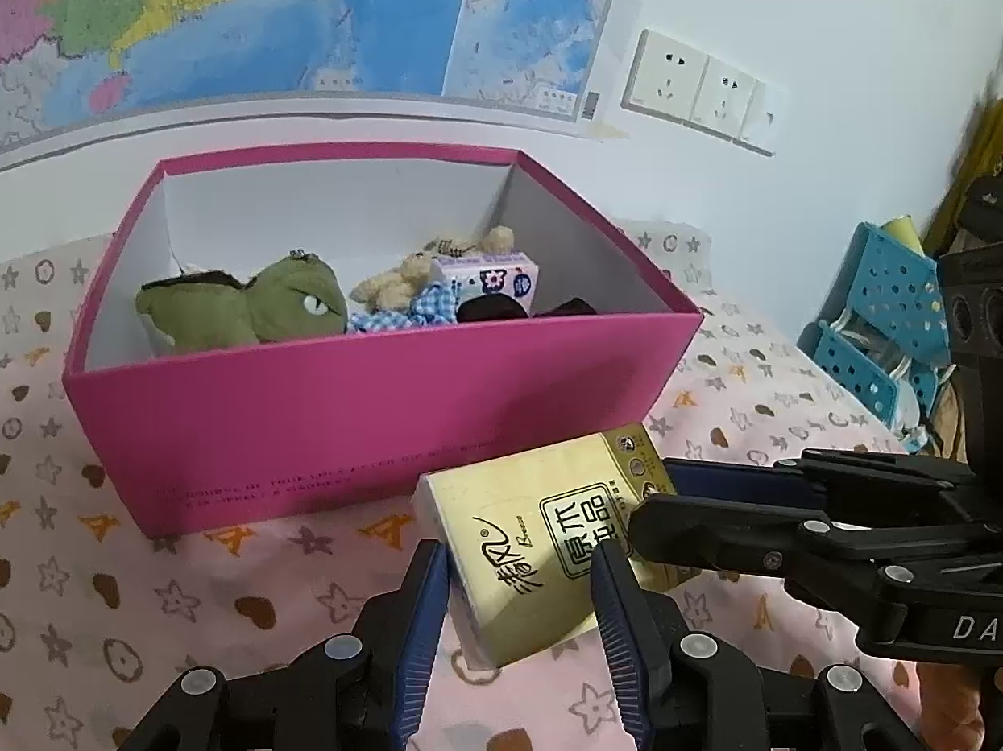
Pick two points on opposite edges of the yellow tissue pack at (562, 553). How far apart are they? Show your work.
True size ≈ 5.1 cm
Opposite edges: (525, 451), (589, 628)
Size in the image = sqrt((589 - 525)^2 + (628 - 451)^2) = 188 px
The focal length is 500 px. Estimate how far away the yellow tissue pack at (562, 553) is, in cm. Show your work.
Distance = focal length * true size / size in the image = 500 * 5.1 / 188 = 13.6 cm
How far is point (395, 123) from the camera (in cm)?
34.3
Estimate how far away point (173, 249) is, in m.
0.30
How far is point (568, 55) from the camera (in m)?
0.35
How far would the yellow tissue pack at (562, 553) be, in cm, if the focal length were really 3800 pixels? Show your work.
Distance = focal length * true size / size in the image = 3800 * 5.1 / 188 = 103.1 cm
